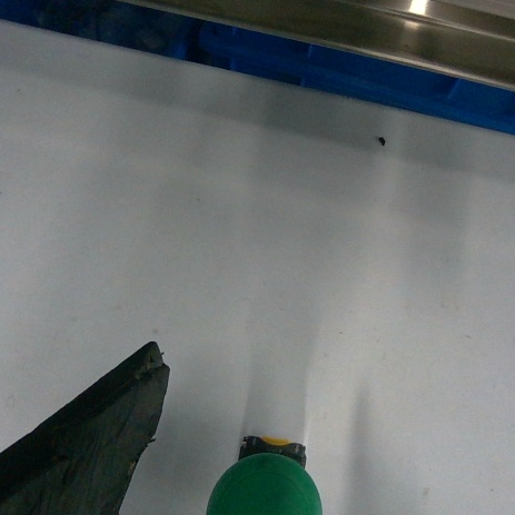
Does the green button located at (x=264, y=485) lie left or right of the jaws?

Left

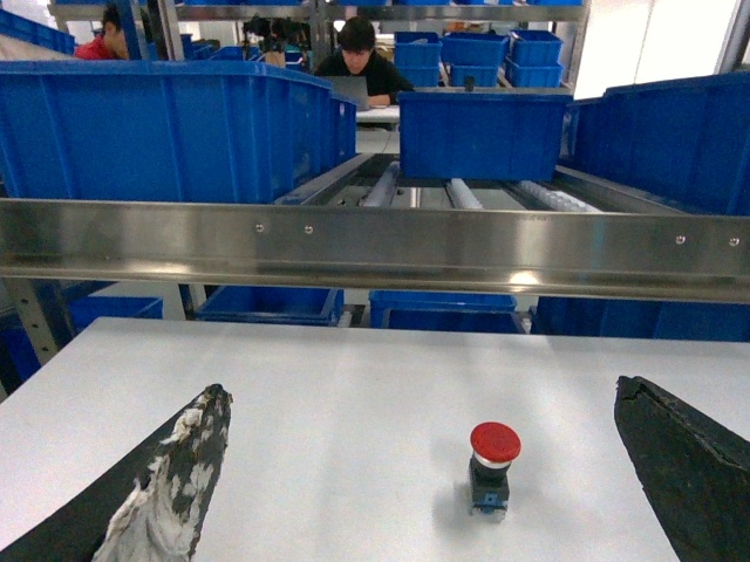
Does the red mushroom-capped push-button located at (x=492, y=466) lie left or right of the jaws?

Right

